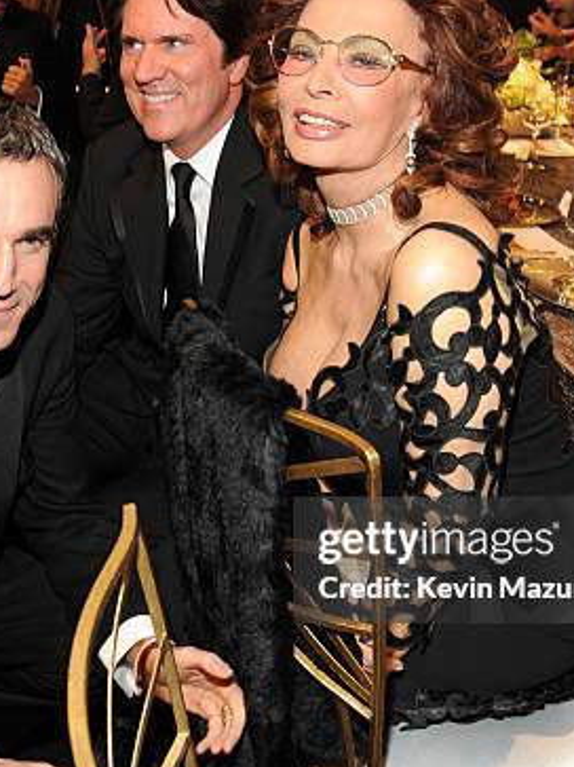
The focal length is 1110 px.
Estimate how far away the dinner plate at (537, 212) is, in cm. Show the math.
Endpoints: (509, 213), (561, 213)
Real size ≈ 13.9 cm
Size in pixels = 561 − 509 = 52 px
Depth = focal length × real size ÷ size in pixels = 1110 × 13.9 ÷ 52 = 296.7 cm
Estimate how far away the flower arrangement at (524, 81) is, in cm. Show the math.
Endpoints: (499, 92), (555, 92)
Real size ≈ 19.4 cm
Size in pixels = 555 − 499 = 56 px
Depth = focal length × real size ÷ size in pixels = 1110 × 19.4 ÷ 56 = 384.5 cm
